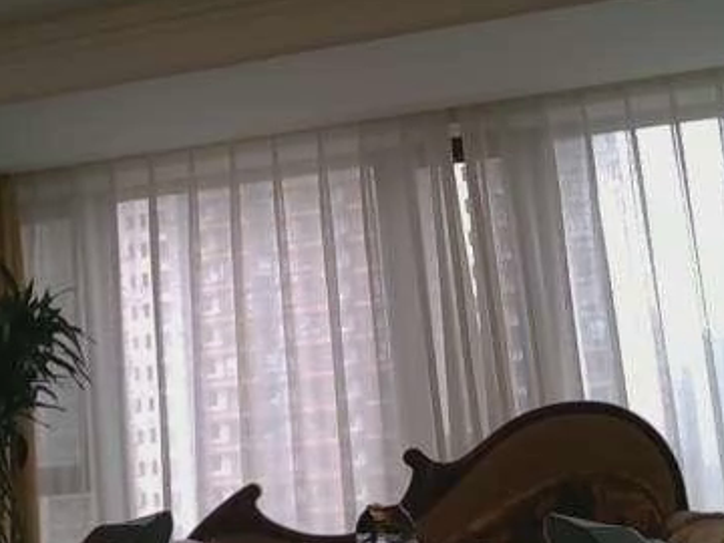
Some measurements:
From the camera's point of view, is the surface at column 517, row 73 or the surface at column 441, row 21 farther away? Answer: surface at column 517, row 73
How far off is the surface at column 628, row 149 from whoever took this picture in feet? Number only. Answer: 10.6
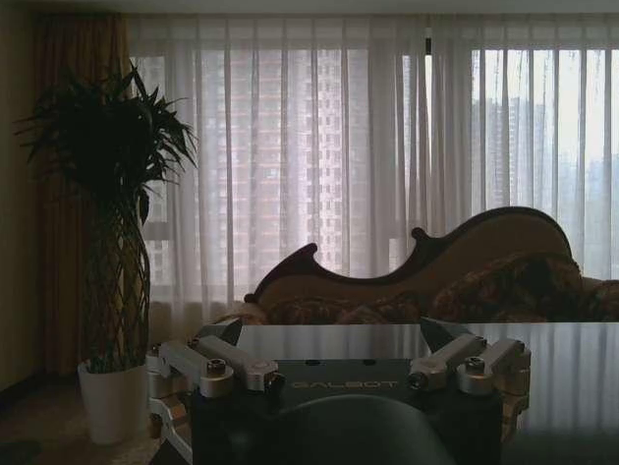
How far off is the surface at column 195, row 317 from whoever took this picture in feet? Number only. Answer: 8.4
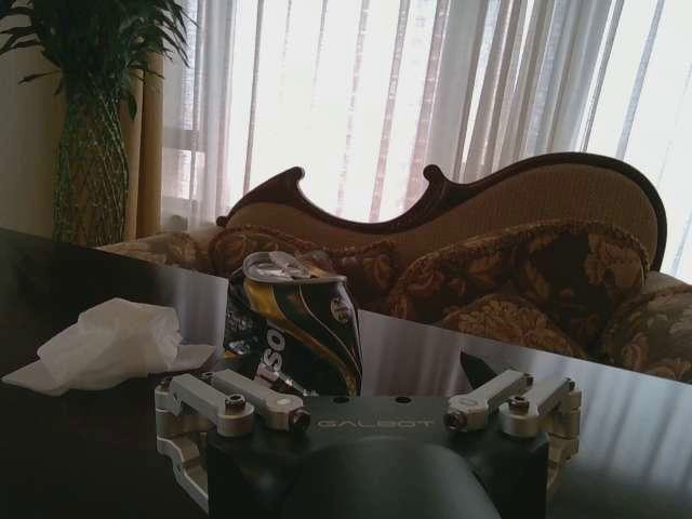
How far off is the surface at column 274, row 63 from whoever took this picture in feet? Number only. Answer: 7.4
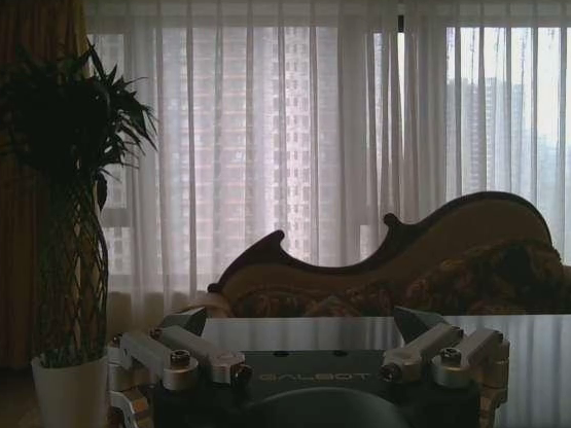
How far off is the surface at column 425, row 156 from whoever took this picture in feet? Number only. Answer: 8.5
